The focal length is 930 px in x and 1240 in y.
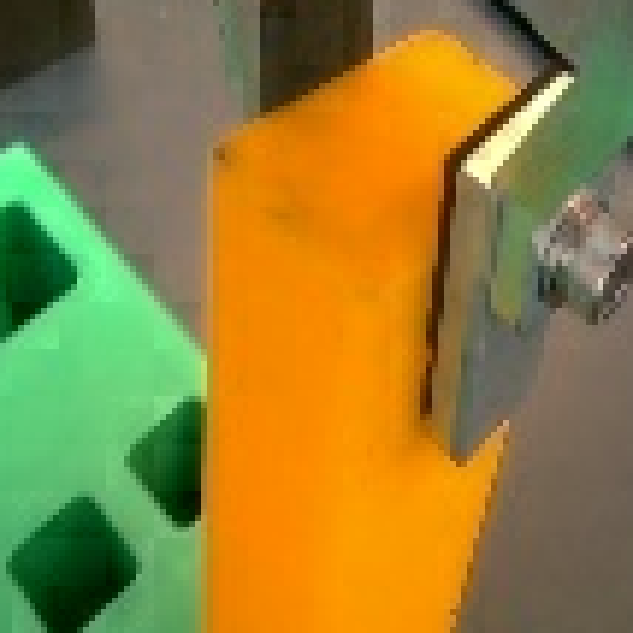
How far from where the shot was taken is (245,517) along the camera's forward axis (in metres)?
0.151

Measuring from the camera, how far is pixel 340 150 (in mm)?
132

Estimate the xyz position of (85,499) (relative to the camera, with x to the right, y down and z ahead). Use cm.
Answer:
(-6.3, 3.8, 25.2)

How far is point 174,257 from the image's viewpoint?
374mm

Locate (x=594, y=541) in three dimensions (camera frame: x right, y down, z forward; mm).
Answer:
(95, 58, 312)

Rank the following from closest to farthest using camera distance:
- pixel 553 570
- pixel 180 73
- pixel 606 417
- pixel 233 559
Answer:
1. pixel 233 559
2. pixel 553 570
3. pixel 606 417
4. pixel 180 73

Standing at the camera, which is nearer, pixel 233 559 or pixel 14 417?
pixel 233 559

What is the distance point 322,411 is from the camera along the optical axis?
127 millimetres

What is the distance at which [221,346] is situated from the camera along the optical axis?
0.141 m

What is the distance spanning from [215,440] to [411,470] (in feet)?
0.104

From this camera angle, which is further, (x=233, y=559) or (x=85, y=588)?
(x=85, y=588)

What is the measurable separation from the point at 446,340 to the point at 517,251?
17mm

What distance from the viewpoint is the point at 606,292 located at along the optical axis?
0.368 ft

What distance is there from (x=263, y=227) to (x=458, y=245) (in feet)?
0.087

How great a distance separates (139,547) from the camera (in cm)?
24.6

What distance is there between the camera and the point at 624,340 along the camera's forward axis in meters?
0.361

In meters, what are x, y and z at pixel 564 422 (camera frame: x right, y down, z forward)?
(0.091, 0.030, 0.338)

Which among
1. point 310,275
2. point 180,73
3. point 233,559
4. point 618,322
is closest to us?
point 310,275

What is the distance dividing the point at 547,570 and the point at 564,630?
17 mm

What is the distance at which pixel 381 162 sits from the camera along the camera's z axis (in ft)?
0.431

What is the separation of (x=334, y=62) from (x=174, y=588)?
0.130 metres

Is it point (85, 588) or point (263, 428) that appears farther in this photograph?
point (85, 588)

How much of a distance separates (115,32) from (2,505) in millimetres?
242
